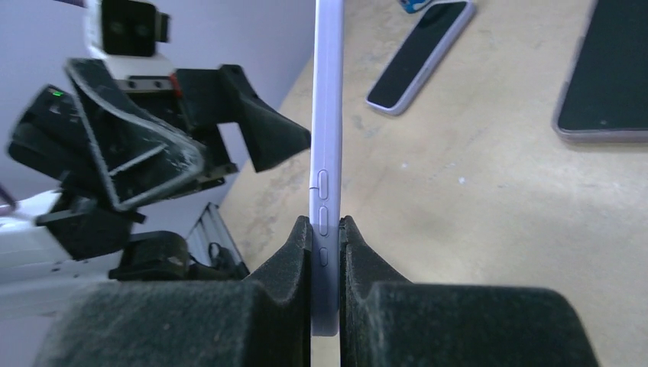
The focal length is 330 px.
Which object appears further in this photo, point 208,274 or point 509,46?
point 208,274

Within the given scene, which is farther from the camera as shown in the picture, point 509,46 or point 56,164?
point 509,46

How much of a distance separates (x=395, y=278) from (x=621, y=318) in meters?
0.170

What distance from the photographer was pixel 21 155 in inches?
10.82

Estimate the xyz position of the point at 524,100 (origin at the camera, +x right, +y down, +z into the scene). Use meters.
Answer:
(0.160, -0.073, 0.271)

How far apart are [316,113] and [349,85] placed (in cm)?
39.6

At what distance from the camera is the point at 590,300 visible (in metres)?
0.185

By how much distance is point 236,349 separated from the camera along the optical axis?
1.20 inches

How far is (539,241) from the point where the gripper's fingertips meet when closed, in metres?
0.157

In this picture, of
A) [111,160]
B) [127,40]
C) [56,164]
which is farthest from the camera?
[56,164]

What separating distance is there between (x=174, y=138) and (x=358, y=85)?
34.9 centimetres

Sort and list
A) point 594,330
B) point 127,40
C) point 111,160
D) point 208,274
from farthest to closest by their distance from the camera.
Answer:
point 208,274 → point 127,40 → point 111,160 → point 594,330

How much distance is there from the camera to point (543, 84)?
0.265 meters

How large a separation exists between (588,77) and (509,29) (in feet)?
0.382

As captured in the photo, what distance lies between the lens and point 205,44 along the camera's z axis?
611 millimetres

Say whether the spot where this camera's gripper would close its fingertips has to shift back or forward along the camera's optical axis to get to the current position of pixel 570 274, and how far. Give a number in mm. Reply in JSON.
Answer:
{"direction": "forward", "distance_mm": 47}

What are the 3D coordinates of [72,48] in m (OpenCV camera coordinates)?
(-0.414, -0.225, 0.526)

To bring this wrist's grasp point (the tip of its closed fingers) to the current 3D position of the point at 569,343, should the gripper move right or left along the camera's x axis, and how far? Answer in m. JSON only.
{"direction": "right", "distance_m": 0.024}

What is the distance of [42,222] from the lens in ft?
0.988

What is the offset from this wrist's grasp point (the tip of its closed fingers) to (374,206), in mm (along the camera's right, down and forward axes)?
(47, 3, 199)

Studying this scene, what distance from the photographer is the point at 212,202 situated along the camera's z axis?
72.3cm

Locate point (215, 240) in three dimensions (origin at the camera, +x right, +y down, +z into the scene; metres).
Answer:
(-0.213, 0.095, 0.614)

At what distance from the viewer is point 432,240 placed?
278 mm

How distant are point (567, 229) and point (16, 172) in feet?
2.451

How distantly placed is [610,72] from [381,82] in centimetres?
24.0

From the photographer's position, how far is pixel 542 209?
22.5 centimetres

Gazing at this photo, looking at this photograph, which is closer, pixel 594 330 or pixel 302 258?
pixel 302 258
